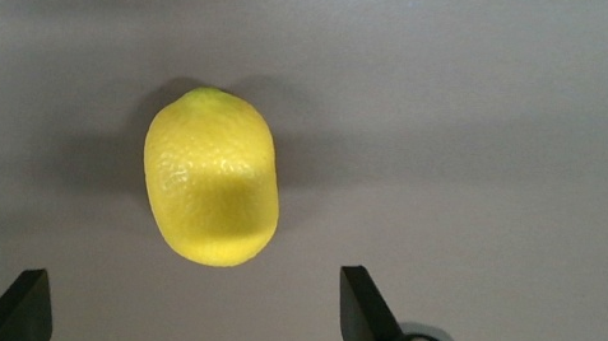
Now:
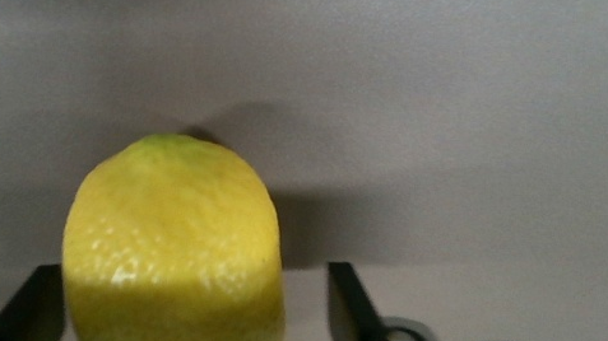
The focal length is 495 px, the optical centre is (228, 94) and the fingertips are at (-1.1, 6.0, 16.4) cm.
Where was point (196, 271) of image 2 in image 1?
[227, 158]
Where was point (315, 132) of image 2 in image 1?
[299, 95]
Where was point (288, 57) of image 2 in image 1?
[281, 46]
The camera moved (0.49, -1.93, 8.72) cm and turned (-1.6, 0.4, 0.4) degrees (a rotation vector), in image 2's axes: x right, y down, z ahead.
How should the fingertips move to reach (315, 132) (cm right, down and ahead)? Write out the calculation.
Same point in image 1: (299, 95)
Lens distortion: small
Without the rotation = (299, 95) rotated by (1.6, -0.4, -0.4) degrees = (295, 81)
Parallax in y = 81 - 132 = -51 px
Pixels from centre = 81 - 94 = -13 px
Depth = (focal length × move down - pixels from centre × move ahead) / parallax = (495 × (-1.93) - (-13) × 8.72) / (-51) = (-955.35 - (-113.36)) / (-51) = -841.99 / (-51) = 16.5 cm
Right of the camera = (x - centre x) × depth / focal length = (315 - 228) × 16.5 / 495 = 2.9 cm
Down from the camera = (y - centre y) × depth / focal length = (132 - 94) × 16.5 / 495 = 1.3 cm
From the fingertips = (right, down, depth) - fingertips = (2.9, 1.3, 16.5) - (-1.1, 6.0, 16.4) = (4.0, -4.7, 0.1) cm
Between the fingers? no
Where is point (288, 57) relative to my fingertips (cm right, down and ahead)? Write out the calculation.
Same point in image 1: (281, 46)
Lens distortion: small, but there's too little parallax to triangulate reliably
Estimated depth ≈ 15.4 cm
Right of the camera = (x - centre x) × depth / focal length = (288 - 228) × 15.4 / 495 = 1.9 cm
Down from the camera = (y - centre y) × depth / focal length = (57 - 94) × 15.4 / 495 = -1.2 cm
From the fingertips = (right, down, depth) - fingertips = (1.9, -1.2, 15.4) - (-1.1, 6.0, 16.4) = (3.0, -7.2, -1.0) cm
Between the fingers? no
